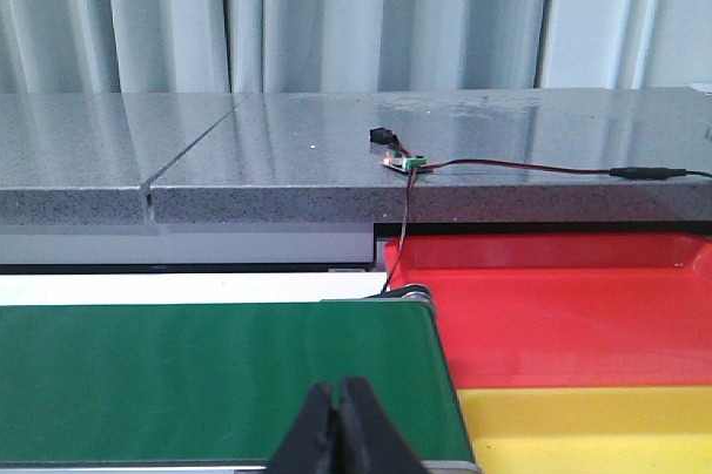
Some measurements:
Q: Looking at the image, does the red plastic tray near (x=541, y=310) sit to the right of the end effector?
A: yes
Q: How far would my fingertips travel in a straight line to get to the yellow plastic tray near (x=598, y=472) in cm?
A: 29.0
Q: Is the red plastic tray near (x=541, y=310) beyond where the jaws end up after a 81cm advance along their pointing direction?
A: no
